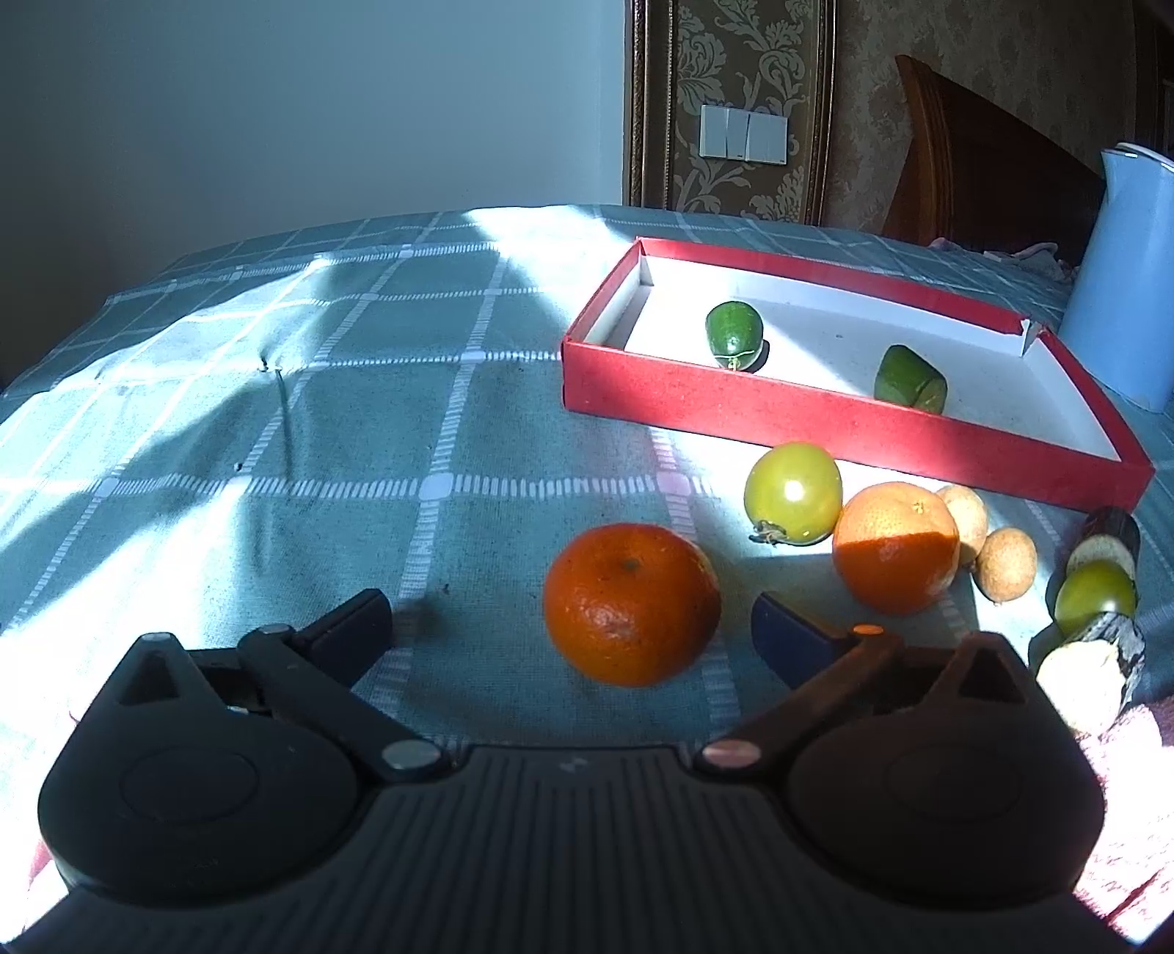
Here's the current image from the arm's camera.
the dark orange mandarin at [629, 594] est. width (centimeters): 4.5
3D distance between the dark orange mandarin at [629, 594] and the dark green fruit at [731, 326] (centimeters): 17.9
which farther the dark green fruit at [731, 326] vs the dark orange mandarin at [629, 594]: dark green fruit
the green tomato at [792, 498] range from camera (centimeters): 16.4
